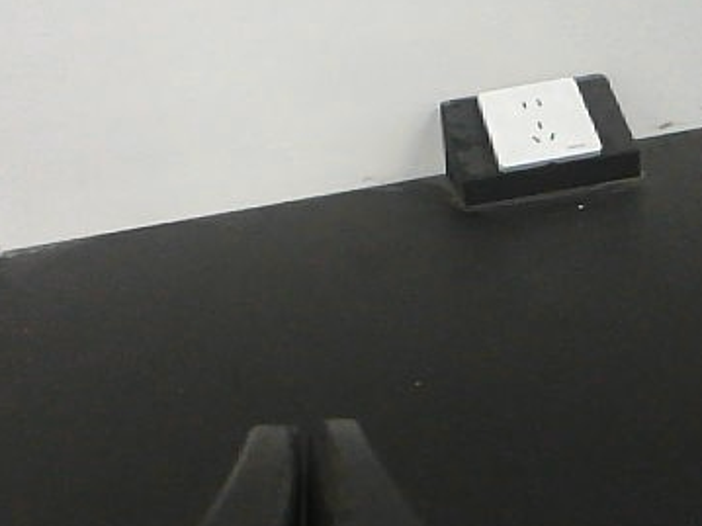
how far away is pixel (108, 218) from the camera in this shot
Roughly 86.6 cm from the viewpoint.

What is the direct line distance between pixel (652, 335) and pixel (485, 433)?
I get 13.4 cm.

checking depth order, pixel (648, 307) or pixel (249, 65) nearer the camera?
Pixel (648, 307), it seems.

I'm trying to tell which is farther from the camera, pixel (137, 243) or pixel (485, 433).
It would be pixel (137, 243).

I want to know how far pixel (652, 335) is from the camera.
I'd estimate 58.2 cm.

